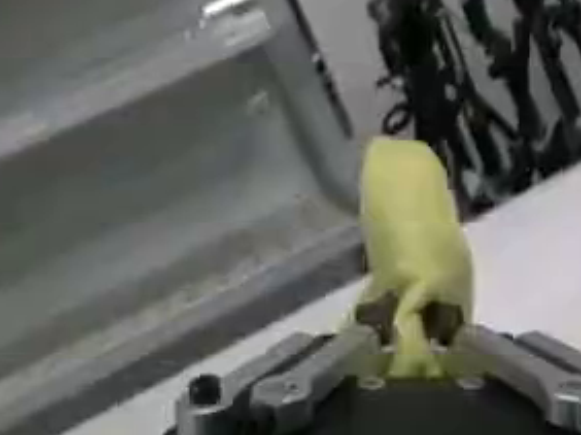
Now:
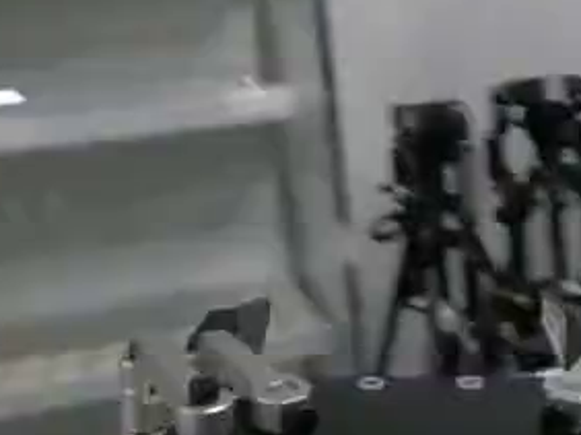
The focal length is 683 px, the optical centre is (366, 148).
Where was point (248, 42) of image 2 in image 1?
out of view
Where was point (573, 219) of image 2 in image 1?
[571, 57]
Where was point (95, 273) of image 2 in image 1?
[144, 239]
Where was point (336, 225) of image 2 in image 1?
[338, 123]
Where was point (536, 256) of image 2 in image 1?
[543, 101]
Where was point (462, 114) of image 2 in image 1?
out of view
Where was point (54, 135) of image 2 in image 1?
[57, 120]
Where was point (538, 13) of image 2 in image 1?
out of view
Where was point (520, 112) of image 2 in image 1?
out of view
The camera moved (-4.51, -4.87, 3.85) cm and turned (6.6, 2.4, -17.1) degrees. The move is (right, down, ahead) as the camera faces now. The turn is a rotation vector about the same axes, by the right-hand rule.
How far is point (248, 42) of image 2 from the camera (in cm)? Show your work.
In image 1: out of view, so can't triangulate
Depth ≈ 142.8 cm
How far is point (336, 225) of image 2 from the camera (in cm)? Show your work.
In image 1: (338, 123)
Lens distortion: small
With the camera's turn undone = (338, 123) rotated by (-6.6, -2.4, 17.1) degrees = (307, 189)
Parallax in y = 189 - 225 = -36 px
Pixels from centre = 189 - 148 = 41 px
Depth = (focal length * move down - pixels from centre * move ahead) / parallax = (683 * (-4.87) - 41 * 3.85) / (-36) = (-3326.21 - 157.85) / (-36) = -3484.06 / (-36) = 96.8 cm
